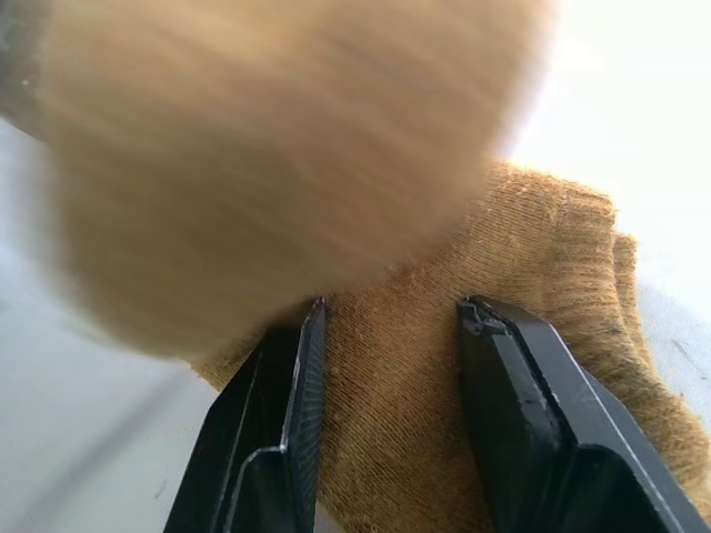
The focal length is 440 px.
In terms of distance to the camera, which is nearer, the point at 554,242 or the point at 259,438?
the point at 259,438

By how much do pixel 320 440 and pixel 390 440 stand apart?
0.01 metres

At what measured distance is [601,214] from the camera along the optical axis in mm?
94

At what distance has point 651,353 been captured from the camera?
0.317 ft

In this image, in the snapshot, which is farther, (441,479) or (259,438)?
(441,479)

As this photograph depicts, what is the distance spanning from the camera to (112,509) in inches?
3.64

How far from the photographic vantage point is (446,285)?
95 mm

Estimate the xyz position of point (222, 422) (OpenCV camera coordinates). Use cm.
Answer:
(-1.8, 2.2, 6.3)

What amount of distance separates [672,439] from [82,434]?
0.12 m

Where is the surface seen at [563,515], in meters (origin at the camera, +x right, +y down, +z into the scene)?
(0.030, 0.035, 0.061)

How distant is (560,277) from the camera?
93mm

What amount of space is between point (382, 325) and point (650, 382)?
2.00 inches

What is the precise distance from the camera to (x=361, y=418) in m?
0.09

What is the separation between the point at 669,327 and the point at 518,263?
4.0 centimetres

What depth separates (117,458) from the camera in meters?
0.10

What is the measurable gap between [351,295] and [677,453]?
66 mm

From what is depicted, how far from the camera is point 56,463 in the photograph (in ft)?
0.33

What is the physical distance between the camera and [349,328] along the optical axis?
0.09 m

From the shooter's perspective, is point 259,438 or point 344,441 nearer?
point 259,438

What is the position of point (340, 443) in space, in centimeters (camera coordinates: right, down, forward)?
(-0.2, 3.4, 8.4)

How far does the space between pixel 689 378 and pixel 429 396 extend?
5.8cm
